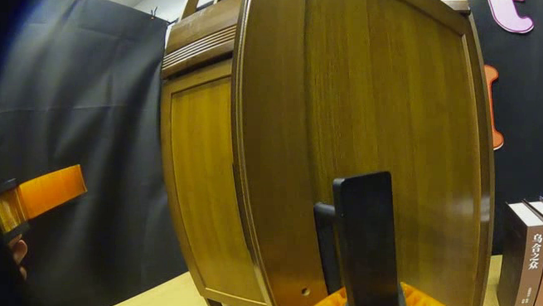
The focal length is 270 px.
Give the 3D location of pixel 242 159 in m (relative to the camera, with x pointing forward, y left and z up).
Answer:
(0.130, 0.015, -0.004)

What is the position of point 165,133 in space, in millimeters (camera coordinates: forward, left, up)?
(524, 228, 45)

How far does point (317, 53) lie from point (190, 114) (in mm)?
390

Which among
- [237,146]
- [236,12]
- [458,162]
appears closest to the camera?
[237,146]

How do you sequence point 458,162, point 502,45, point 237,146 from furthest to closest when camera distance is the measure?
point 502,45, point 458,162, point 237,146

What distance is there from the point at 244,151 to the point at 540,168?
909mm

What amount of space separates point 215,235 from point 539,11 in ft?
4.16

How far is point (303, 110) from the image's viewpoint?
0.473ft

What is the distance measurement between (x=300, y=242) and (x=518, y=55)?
94.3 cm

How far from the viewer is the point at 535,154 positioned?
51.0cm

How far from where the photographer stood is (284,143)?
0.14 metres

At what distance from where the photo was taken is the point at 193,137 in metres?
0.49

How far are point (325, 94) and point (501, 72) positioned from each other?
82.5cm

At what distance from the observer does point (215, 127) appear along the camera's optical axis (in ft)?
1.50

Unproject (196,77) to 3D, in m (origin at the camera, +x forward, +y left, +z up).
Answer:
(0.480, 0.155, 0.159)

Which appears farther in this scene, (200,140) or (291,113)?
(200,140)

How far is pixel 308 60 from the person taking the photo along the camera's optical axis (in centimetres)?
14.7

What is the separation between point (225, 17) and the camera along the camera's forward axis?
45.1cm

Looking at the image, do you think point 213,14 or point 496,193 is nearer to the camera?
point 213,14

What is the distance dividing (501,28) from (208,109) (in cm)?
92.8

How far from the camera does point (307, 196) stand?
0.14 meters

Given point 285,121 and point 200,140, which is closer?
point 285,121

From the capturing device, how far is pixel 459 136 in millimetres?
218
